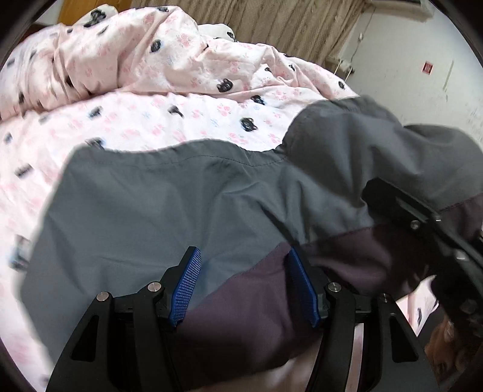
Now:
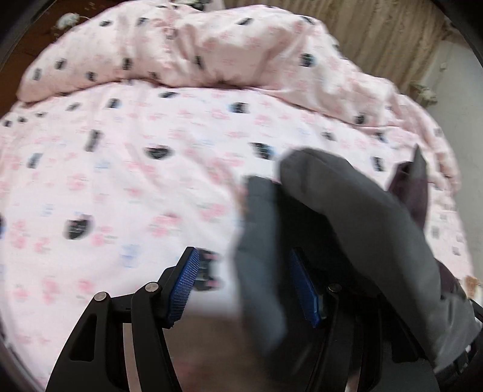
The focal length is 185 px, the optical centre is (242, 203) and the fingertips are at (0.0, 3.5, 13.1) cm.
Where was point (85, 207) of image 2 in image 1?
out of view
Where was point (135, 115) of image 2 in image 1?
[18, 143]
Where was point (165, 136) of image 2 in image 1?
[32, 156]
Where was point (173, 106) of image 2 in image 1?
[45, 127]
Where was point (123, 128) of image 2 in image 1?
[9, 157]
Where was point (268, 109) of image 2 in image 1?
[120, 105]
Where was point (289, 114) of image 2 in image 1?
[138, 103]
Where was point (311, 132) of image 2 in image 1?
[156, 113]
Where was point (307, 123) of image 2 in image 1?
[156, 106]
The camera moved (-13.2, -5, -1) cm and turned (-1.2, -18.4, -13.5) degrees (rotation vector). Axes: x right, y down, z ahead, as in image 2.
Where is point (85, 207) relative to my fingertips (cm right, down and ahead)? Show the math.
Match in image 1: out of view, so can't triangulate
Depth ≈ 13.5 cm
Right of the camera ≈ -15.6 cm
Down from the camera ≈ 0.3 cm
Offset = (right, down, depth) − fingertips = (-15.6, 0.3, 13.5) − (0.0, 3.5, 13.1) = (-15.6, -3.2, 0.4) cm
If I closed now, would that point be between the fingertips? no
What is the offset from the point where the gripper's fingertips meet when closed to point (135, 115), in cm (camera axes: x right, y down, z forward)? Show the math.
Match in image 1: (18, 143)
Lens distortion: too large to triangulate
Depth ≈ 23.5 cm
Right of the camera ≈ -17.1 cm
Down from the camera ≈ -14.1 cm
Offset = (right, down, depth) − fingertips = (-17.1, -14.1, 23.5) − (0.0, 3.5, 13.1) = (-17.1, -17.6, 10.4) cm
If I closed now, would that point be between the fingertips? no
